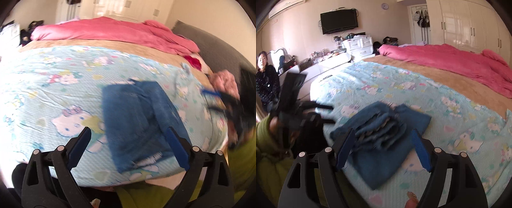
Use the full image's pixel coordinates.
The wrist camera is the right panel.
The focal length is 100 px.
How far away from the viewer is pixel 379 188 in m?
0.14

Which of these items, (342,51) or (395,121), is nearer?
(395,121)

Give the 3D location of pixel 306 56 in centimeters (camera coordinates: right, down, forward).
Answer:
(-138.9, -89.4, 122.2)

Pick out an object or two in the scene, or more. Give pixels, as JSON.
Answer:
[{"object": "seated person", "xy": [265, 79]}]

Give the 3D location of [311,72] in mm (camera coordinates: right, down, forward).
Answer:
(-1134, -517, 1174)

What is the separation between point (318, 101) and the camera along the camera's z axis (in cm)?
46.9

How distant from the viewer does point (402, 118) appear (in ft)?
0.87

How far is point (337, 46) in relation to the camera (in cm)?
152.0

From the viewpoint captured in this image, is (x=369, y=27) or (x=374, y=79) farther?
(x=369, y=27)

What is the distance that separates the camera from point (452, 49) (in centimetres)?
75.2

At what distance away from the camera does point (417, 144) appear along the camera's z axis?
9.4 centimetres

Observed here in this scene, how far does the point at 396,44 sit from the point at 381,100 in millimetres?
2442

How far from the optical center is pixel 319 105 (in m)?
0.23

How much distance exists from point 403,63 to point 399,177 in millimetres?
796

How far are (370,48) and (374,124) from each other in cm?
196.3

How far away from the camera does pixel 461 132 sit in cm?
21.5

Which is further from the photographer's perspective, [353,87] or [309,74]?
[309,74]

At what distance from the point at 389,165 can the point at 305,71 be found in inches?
65.24
